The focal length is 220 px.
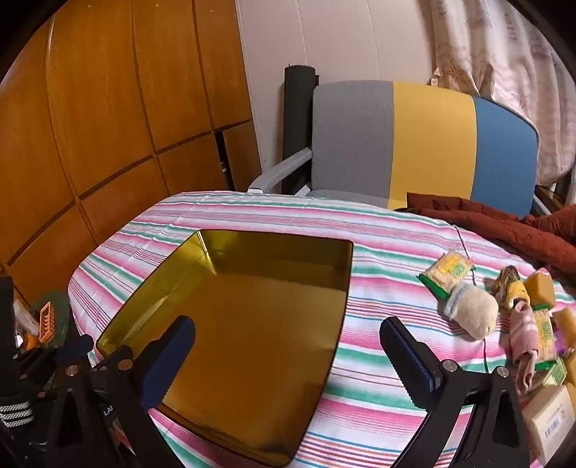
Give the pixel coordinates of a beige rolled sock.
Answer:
(473, 313)

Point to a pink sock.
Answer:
(524, 338)

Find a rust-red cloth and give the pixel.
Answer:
(504, 223)

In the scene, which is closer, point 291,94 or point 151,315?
point 151,315

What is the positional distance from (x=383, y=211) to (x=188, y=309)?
16.44 inches

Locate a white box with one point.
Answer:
[551,418]

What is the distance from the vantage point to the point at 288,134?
1.061m

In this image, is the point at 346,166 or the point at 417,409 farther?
the point at 346,166

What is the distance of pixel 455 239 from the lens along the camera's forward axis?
0.340 metres

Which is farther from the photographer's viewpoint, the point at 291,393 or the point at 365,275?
the point at 365,275

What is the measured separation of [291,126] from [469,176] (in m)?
0.895

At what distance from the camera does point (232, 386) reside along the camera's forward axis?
20.3 centimetres

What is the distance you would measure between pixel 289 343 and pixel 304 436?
0.110 meters

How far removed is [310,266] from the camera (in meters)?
0.335

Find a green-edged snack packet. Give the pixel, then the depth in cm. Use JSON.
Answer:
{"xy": [446, 272], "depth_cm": 25.7}

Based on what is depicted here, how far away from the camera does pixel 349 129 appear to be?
0.838 meters

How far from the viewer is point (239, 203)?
562mm

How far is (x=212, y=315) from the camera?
285 mm

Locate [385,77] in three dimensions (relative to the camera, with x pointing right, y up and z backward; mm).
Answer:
(505, 890, -779)

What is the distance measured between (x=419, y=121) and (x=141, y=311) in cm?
106.1

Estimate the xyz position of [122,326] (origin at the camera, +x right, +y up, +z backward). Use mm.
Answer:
(-237, -109, -242)

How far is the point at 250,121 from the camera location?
49.57 inches
